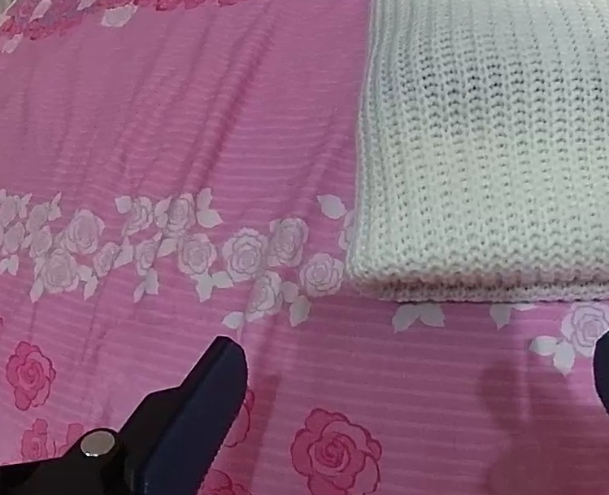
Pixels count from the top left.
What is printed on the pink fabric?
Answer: It has roses and leaves printed over fine stripes, with some flowers pale and others a deeper pink.
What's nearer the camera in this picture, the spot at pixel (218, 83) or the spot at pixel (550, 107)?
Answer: the spot at pixel (550, 107)
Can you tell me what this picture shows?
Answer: A folded white knitted item lies on a pink floral cloth, with dark gripper fingers reaching in from the lower edges.
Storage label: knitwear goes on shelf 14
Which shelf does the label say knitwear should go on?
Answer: Shelf 14
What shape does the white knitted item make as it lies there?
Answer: It looks roughly rectangular, with a rounded corner at the lower left.
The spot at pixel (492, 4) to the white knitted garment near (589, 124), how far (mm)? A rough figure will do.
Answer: about 67 millimetres
